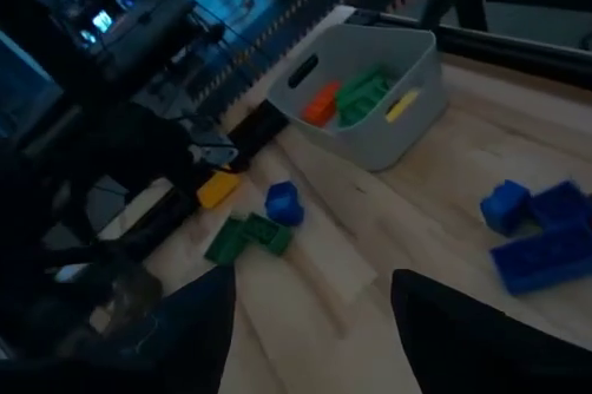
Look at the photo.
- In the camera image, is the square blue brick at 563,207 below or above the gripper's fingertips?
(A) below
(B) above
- B
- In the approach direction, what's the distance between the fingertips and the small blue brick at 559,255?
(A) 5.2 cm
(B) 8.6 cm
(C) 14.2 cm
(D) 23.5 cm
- C
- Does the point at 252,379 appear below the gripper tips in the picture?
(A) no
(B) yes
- B
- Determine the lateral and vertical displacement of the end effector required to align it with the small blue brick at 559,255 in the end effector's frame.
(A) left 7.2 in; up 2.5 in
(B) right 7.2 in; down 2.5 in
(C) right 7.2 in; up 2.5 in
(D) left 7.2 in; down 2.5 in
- B
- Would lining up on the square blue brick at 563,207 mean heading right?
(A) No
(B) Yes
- B
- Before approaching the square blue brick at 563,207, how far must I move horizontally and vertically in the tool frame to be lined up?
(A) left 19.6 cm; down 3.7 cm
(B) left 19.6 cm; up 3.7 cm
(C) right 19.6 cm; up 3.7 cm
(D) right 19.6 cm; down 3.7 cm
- D
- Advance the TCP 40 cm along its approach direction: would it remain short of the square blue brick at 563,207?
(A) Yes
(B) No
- B
